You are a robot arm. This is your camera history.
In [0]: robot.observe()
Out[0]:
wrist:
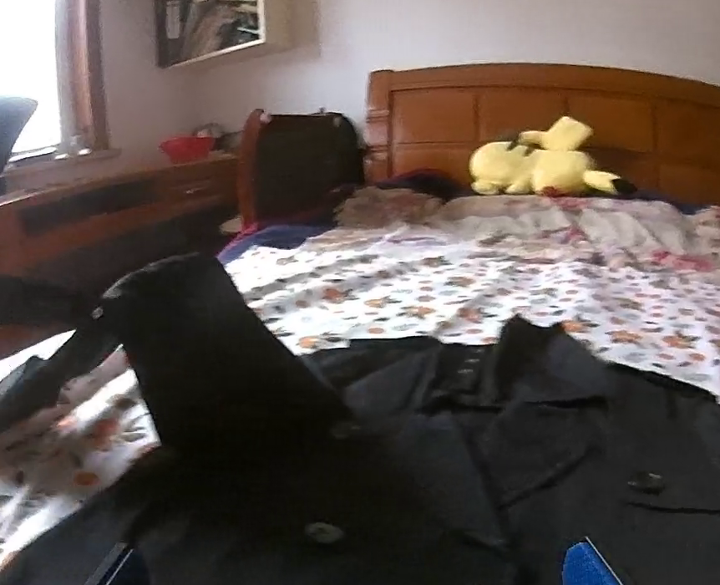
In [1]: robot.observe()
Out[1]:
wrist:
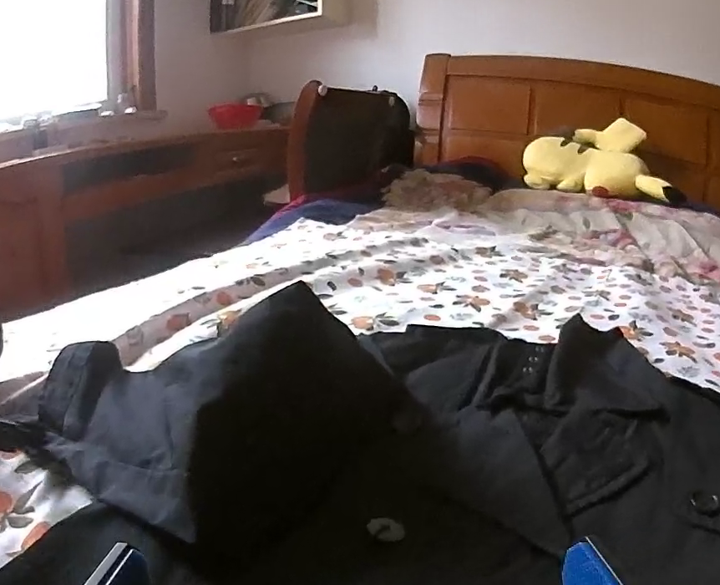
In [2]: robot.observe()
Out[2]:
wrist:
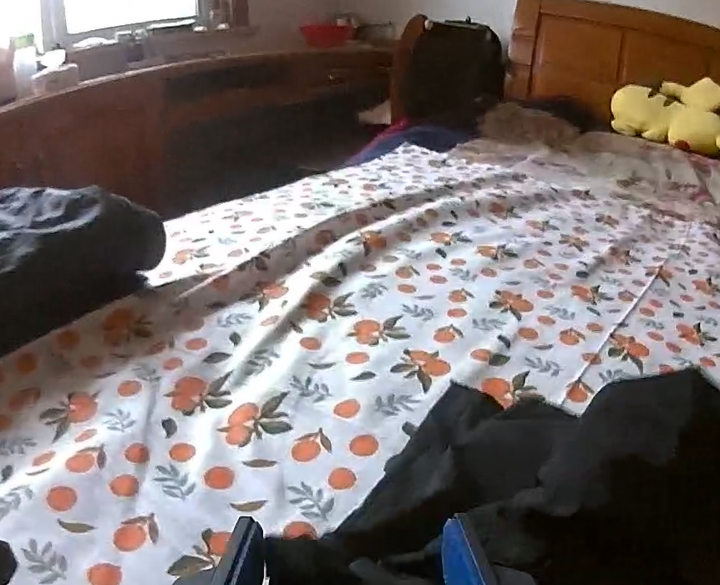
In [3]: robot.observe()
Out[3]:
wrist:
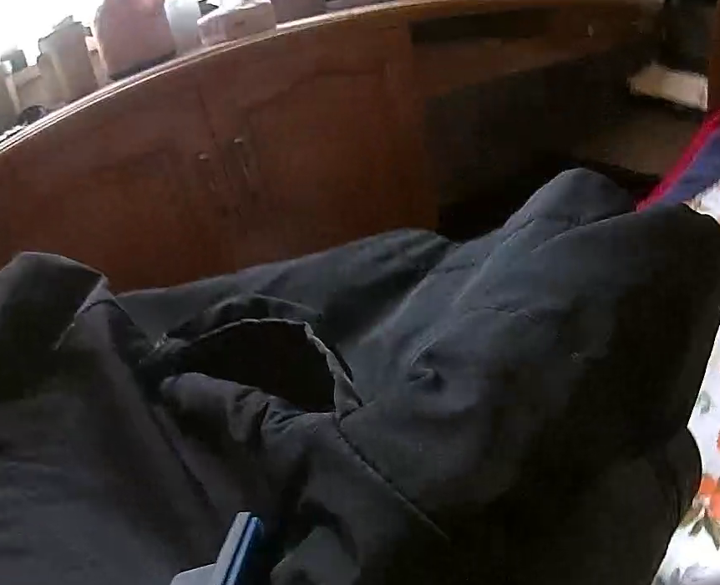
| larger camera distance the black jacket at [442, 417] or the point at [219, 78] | the point at [219, 78] |
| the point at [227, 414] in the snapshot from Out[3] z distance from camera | 5 in |
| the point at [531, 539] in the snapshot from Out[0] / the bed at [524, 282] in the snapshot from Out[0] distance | 24 in |
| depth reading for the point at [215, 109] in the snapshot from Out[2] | 55 in |
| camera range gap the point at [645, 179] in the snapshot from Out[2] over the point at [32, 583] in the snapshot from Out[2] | 39 in |
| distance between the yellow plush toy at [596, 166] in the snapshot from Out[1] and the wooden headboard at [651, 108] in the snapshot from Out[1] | 15 in |
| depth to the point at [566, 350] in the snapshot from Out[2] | 19 in |
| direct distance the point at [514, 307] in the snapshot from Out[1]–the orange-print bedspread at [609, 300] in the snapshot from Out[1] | 7 in |
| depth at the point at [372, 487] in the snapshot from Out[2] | 12 in |
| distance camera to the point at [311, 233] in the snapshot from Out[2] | 26 in |
